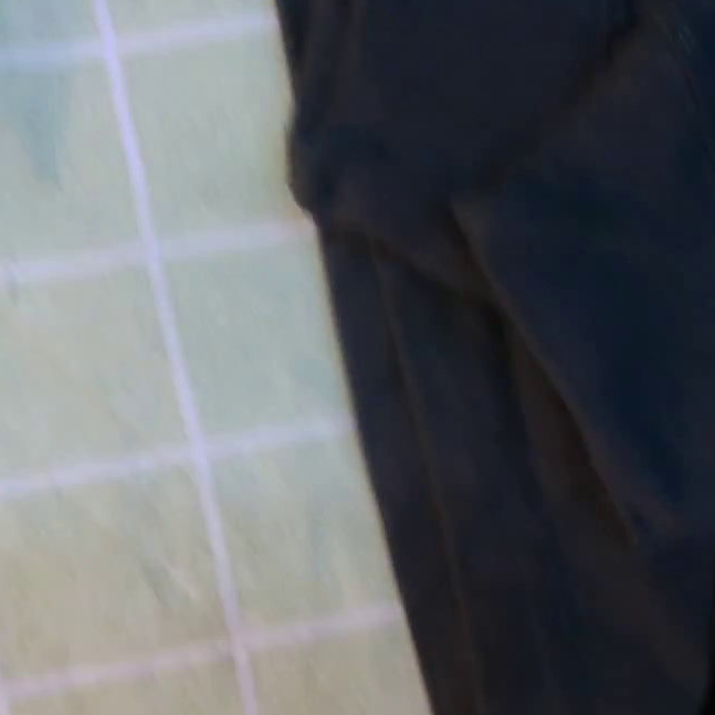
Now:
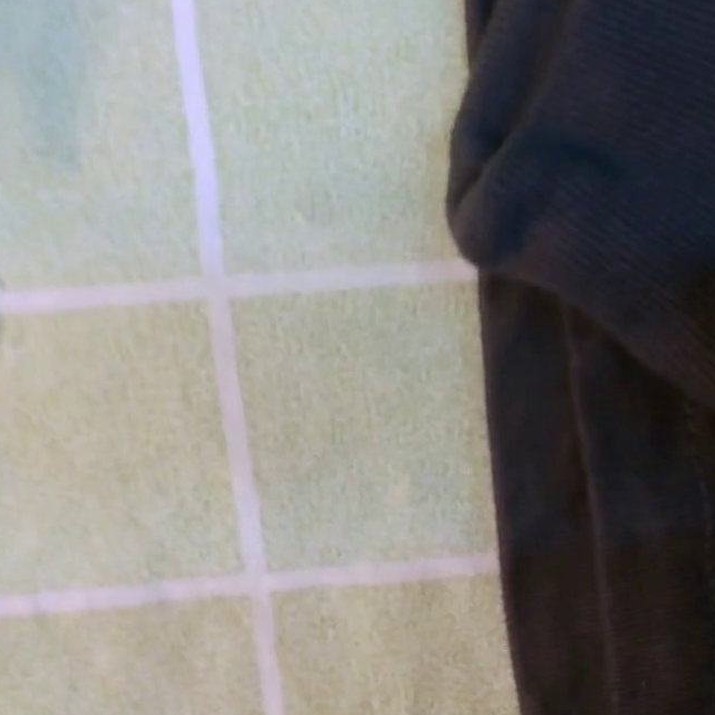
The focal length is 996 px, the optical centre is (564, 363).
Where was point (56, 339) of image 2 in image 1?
[52, 296]
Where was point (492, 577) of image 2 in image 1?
[350, 432]
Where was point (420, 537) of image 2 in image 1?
[304, 407]
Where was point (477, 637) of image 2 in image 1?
[351, 473]
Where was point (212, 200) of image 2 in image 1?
[145, 196]
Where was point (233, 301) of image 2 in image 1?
[163, 257]
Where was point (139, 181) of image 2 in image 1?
[98, 189]
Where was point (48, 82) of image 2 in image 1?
[35, 132]
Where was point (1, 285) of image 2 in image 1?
[15, 261]
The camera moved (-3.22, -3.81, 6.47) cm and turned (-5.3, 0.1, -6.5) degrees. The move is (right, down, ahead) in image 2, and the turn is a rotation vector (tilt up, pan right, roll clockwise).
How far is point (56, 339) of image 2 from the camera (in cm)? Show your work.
In image 1: (52, 296)
Lens distortion: small
With the camera's turn undone = (52, 296) rotated by (5.3, -0.1, 6.5) degrees = (59, 144)
Shift in y = 144 - 339 = -195 px
Pixels from centre = 144 - 363 = -219 px
Depth = (focal length * move down - pixels from centre * move ahead) / shift = (996 * (-3.81) - (-219) * 6.47) / (-195) = (-3794.76 - (-1416.93)) / (-195) = -2377.83 / (-195) = 12.2 cm
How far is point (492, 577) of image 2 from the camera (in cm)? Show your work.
In image 1: (350, 432)
Lens distortion: small
With the camera's turn undone = (350, 432) rotated by (5.3, -0.1, 6.5) degrees = (347, 315)
Shift in y = 315 - 577 = -262 px
Pixels from centre = 315 - 363 = -48 px
Depth = (focal length * move down - pixels from centre * move ahead) / shift = (996 * (-3.81) - (-48) * 6.47) / (-262) = (-3794.76 - (-310.56)) / (-262) = -3484.2 / (-262) = 13.3 cm
